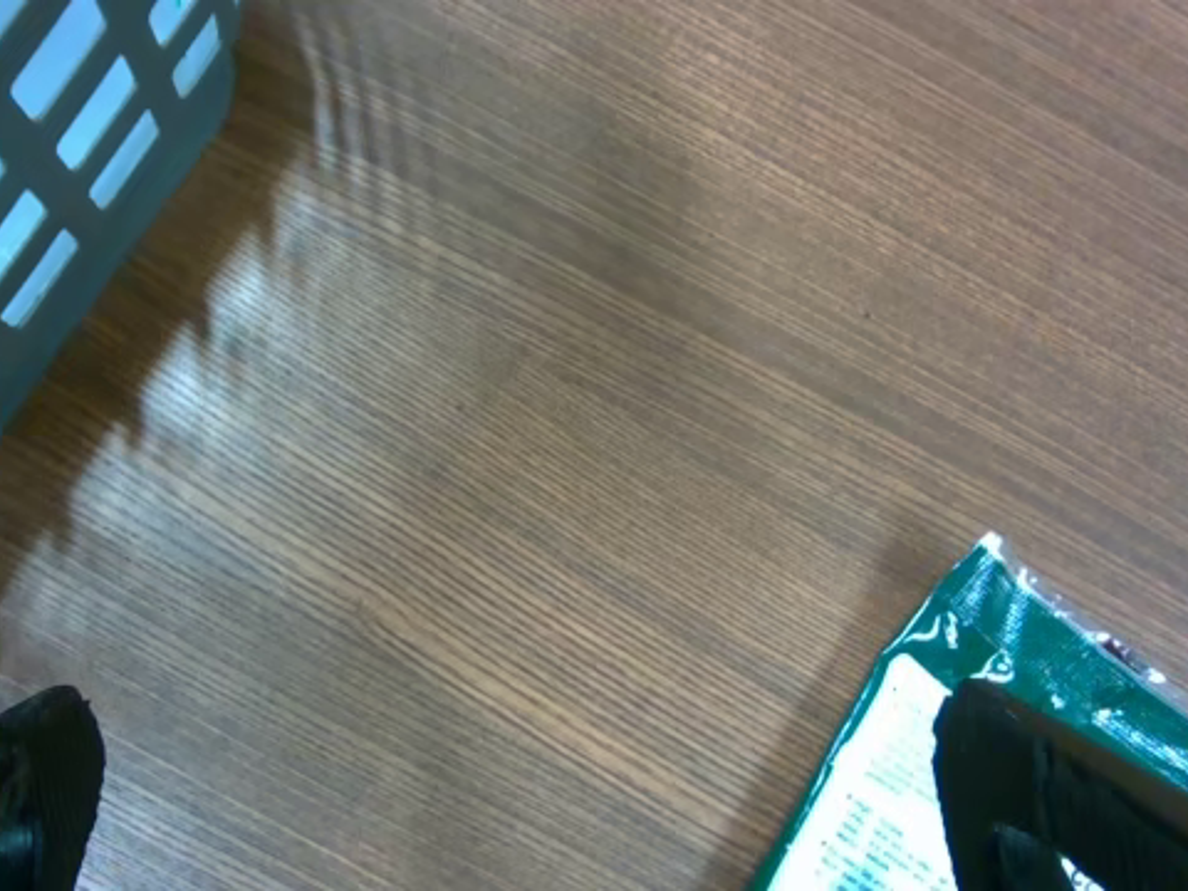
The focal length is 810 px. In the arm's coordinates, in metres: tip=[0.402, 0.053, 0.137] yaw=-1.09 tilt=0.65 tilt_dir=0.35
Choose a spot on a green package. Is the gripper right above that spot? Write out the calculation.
Green package: at (914, 741)
Where the gripper would land: (466, 650)
Error right in the image ≈ 0.134 m
Error up in the image ≈ -0.026 m
Image right, in the arm's axes = (cos(yaw), sin(yaw)) = (cos(-1.09), sin(-1.09)) = (0.462, -0.887)
Image up, in the arm's axes = (-sin(yaw), cos(yaw)) = (0.887, 0.462)
Move = error right * image right + error up * image up = 0.134 * (0.462, -0.887) + (-0.026) * (0.887, 0.462) = (0.039, -0.131) m
Target = tip + move = (0.402, 0.053) + (0.039, -0.131) = (0.441, -0.078) m
Length of the move = sqrt(0.039^2 + (-0.131)^2) = 0.137 m
Lined up (within 0.02 m)? 0.137 >= 0.02, so no
